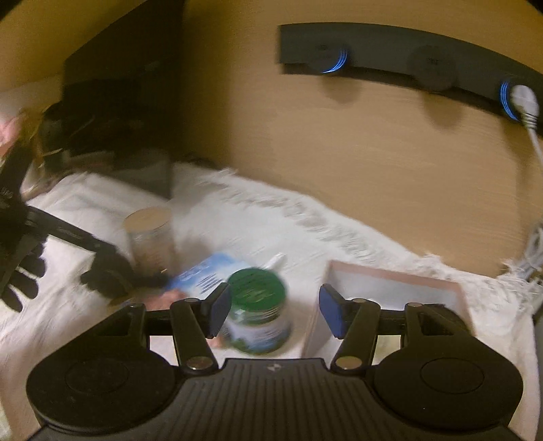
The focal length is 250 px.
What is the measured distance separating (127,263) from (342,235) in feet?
1.02

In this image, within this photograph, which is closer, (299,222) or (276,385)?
(276,385)

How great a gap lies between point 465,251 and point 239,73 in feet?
1.58

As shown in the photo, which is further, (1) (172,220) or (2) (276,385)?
(1) (172,220)

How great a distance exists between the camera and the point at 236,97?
0.43 metres

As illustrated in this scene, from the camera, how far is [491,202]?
272mm

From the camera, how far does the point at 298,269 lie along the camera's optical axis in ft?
1.25

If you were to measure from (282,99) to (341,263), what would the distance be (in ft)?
0.90

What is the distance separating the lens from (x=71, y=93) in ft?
1.39

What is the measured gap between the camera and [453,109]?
255 mm

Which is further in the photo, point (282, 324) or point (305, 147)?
point (305, 147)

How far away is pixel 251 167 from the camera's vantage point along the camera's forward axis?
1.562 feet

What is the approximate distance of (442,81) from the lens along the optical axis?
22.3 centimetres

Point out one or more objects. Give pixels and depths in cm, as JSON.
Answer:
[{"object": "pink-rimmed box", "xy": [390, 282], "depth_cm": 31.9}, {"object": "white towel", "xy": [272, 221], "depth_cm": 41.6}, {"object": "green-lidded jar", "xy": [256, 305], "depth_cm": 24.6}]

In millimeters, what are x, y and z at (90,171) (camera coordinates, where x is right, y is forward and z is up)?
(-523, 592, 176)

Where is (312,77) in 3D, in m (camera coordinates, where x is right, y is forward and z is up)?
(0.057, 0.344, 0.237)

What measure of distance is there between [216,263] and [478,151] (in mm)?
418

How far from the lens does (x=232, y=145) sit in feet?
1.57
